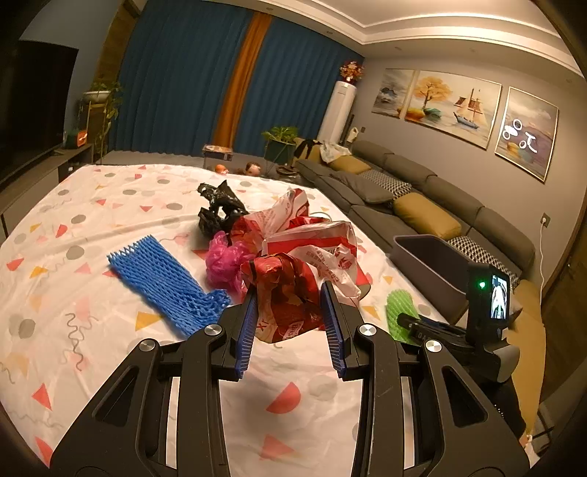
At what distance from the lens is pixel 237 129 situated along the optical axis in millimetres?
2958

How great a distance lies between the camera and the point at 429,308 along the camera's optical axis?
0.347m

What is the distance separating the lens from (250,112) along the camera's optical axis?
288.6cm

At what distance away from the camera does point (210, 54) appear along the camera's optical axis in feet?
7.134

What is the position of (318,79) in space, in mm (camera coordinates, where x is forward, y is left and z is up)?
(2896, -438, 2424)

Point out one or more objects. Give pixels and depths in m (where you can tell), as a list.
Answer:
- black crumpled bag [218,209]
- blue foam net [165,283]
- pink plastic wad [226,262]: 0.243 m
- crumpled red wrapper [290,297]: 0.118 m
- red-and-white snack bag [320,243]: 0.141 m
- gray bin [427,264]

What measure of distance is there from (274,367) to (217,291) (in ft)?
0.330

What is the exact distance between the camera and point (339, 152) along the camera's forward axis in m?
2.698

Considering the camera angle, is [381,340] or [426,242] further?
[426,242]

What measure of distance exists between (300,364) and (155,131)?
11.061ft

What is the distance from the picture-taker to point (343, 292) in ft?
0.421

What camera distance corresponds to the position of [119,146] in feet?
7.666

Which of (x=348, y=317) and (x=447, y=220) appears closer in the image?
(x=348, y=317)

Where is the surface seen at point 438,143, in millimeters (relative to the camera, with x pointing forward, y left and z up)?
(1909, -1617, 983)

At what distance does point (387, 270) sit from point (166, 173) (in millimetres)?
583

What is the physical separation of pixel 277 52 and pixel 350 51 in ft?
4.234

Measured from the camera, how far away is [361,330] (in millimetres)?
76

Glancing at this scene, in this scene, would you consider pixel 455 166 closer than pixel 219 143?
Yes
